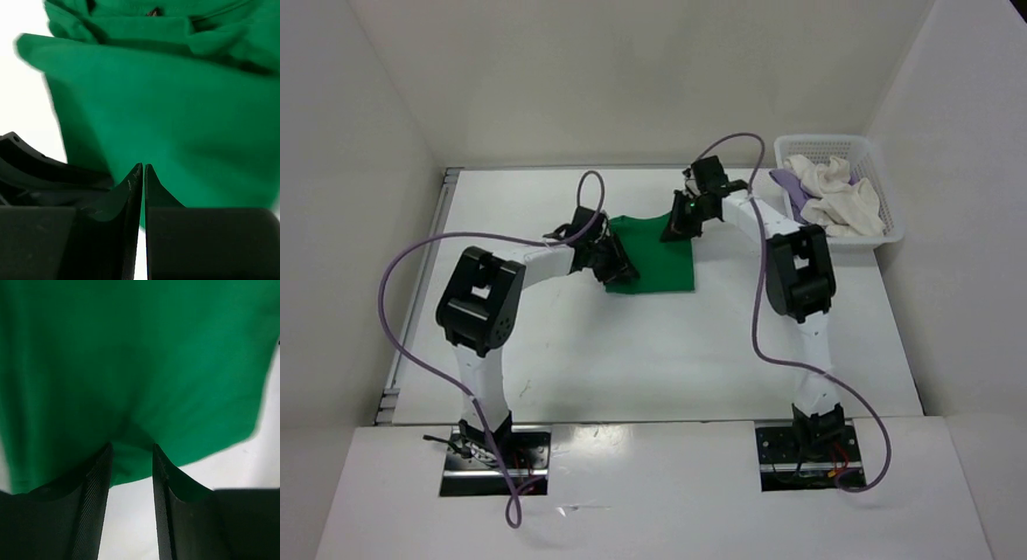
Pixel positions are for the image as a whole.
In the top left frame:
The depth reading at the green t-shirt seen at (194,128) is 153 mm.
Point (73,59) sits 167 mm from the camera.
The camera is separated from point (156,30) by 154 mm.
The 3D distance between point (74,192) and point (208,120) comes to 147 mm.
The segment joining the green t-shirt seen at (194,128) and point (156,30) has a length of 72 mm.
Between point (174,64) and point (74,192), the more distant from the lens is point (74,192).
